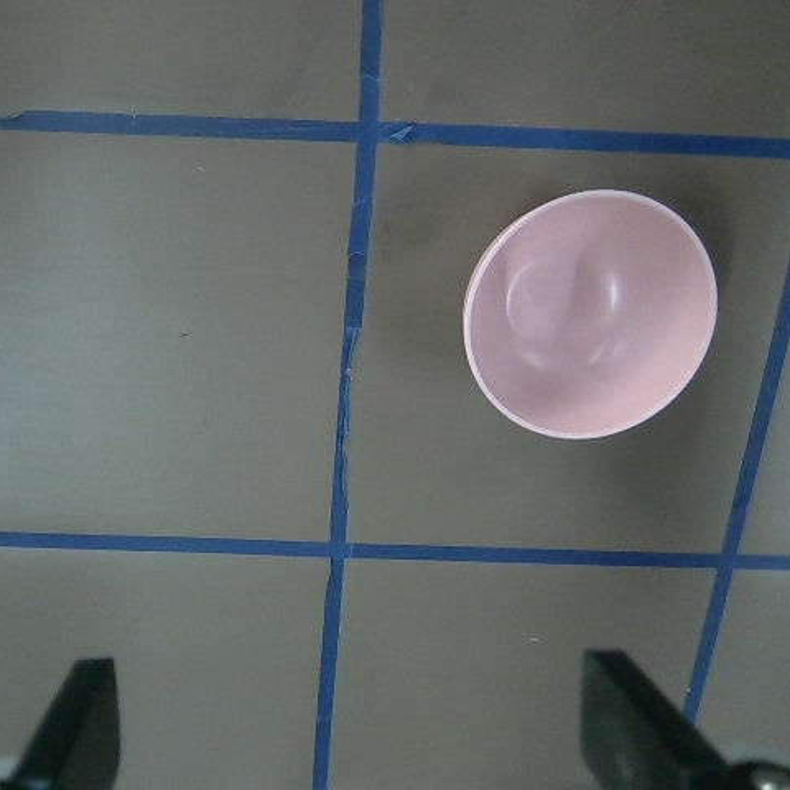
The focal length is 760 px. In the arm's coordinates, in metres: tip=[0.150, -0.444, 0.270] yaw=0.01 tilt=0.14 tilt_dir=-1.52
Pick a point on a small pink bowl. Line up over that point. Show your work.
Small pink bowl: at (590, 303)
Going straight down, the gripper lands at: (309, 384)
Offset right in the image ≈ 0.149 m
Offset up in the image ≈ 0.043 m
Image right, in the arm's axes = (cos(yaw), sin(yaw)) = (cos(0.01), sin(0.01)) = (1.000, 0.010)
Image up, in the arm's axes = (-sin(yaw), cos(yaw)) = (-0.010, 1.000)
Move = offset right * image right + offset up * image up = 0.149 * (1.000, 0.010) + 0.043 * (-0.010, 1.000) = (0.149, 0.044) m
New position = tip + move = (0.150, -0.444) + (0.149, 0.044) = (0.299, -0.400) m
Distance to move = sqrt(0.149^2 + 0.044^2) = 0.155 m
Lined up before moving (within 0.02 m)? 0.155 >= 0.02, so no
